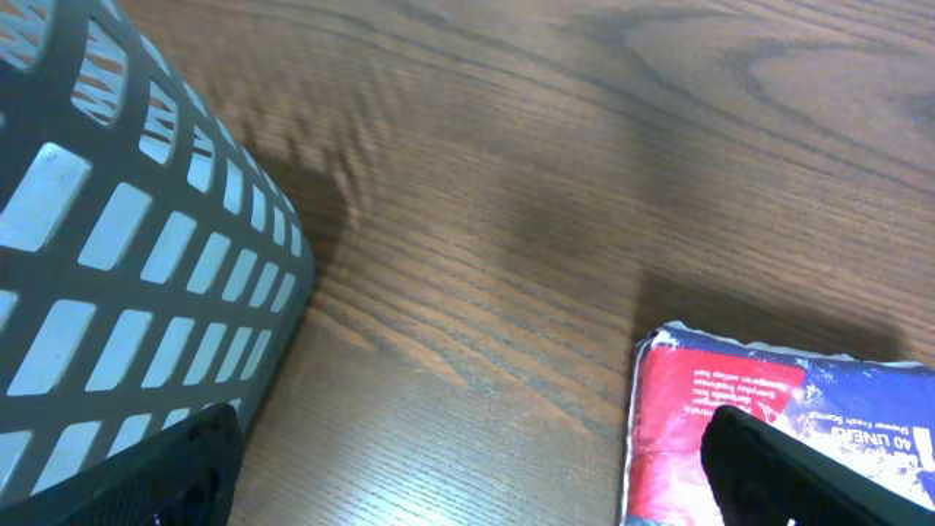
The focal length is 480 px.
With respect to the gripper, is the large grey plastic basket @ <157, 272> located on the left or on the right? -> Going by the photo, left.
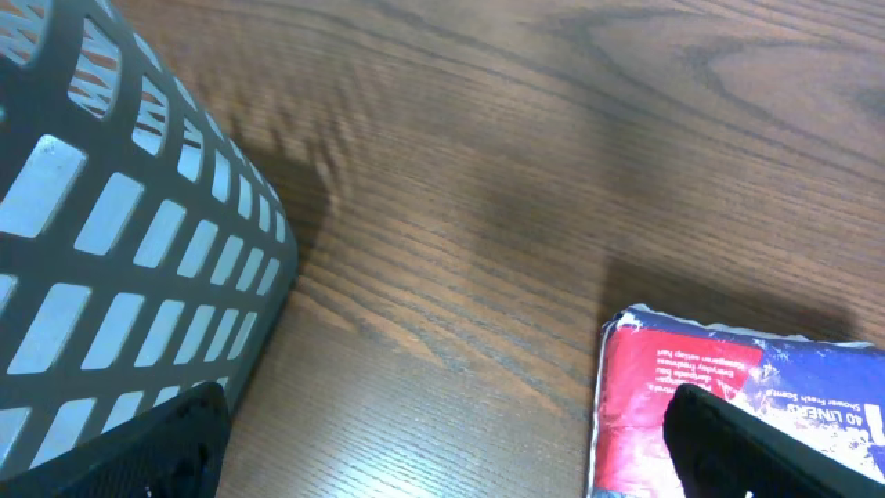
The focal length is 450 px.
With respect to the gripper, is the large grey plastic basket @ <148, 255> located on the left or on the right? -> Going by the photo, left.
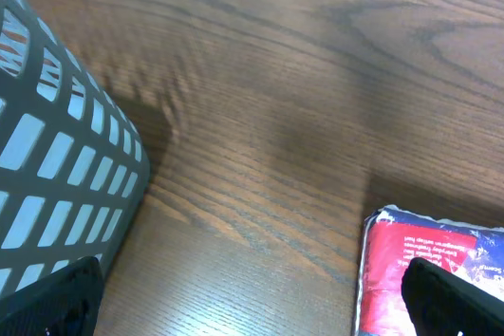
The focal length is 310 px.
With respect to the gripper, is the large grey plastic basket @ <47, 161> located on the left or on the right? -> Going by the photo, left.
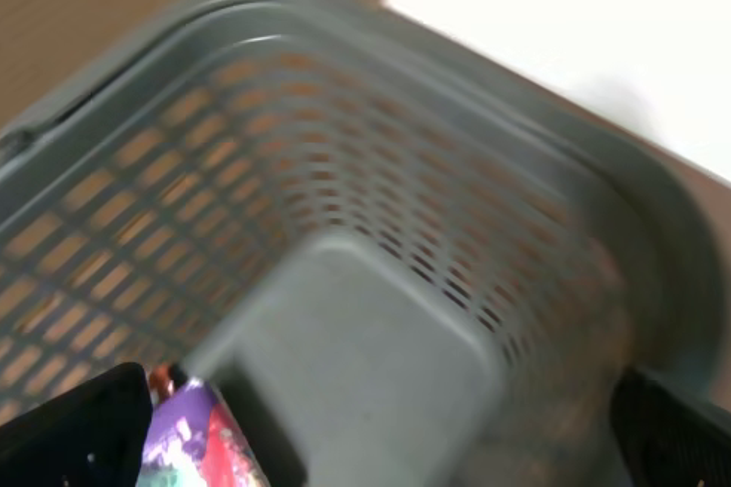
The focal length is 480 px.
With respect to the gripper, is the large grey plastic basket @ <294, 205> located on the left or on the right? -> Going by the photo, left.
